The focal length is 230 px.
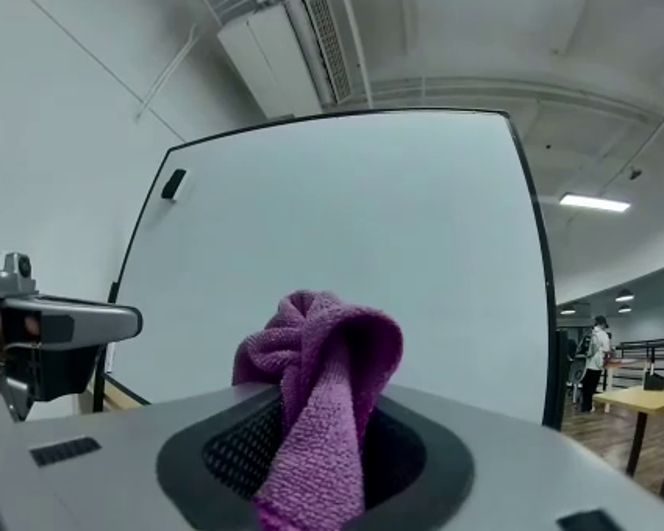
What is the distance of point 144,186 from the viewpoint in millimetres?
1054

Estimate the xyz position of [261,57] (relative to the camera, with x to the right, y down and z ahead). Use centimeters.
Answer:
(-49.6, -150.0, 131.8)

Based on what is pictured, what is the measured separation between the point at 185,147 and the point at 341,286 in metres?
0.836

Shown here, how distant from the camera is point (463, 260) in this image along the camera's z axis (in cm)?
41.4

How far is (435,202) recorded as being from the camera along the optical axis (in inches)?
18.29

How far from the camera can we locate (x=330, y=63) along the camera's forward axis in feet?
4.567

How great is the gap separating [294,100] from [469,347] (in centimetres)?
207.9

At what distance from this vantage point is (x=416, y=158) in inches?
20.01

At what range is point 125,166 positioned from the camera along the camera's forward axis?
36.55 inches

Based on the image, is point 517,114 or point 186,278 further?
point 517,114

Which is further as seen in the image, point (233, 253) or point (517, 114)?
point (517, 114)

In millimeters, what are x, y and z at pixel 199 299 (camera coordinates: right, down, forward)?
(-327, 83, 530)

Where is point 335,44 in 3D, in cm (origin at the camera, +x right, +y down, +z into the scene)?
(3.1, -154.7, 128.4)

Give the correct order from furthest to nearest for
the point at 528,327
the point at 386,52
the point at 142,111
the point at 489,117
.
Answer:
the point at 386,52 > the point at 142,111 > the point at 489,117 > the point at 528,327

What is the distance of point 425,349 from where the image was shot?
1.254 ft

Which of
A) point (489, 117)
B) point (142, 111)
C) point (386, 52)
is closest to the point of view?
point (489, 117)

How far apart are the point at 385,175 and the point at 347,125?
21.1cm

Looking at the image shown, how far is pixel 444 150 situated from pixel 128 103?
1.526 metres

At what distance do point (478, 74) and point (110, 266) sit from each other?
314.5 cm

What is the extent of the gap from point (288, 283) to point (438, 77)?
8.212ft

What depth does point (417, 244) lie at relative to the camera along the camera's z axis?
0.446 meters

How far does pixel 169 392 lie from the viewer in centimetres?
47.0
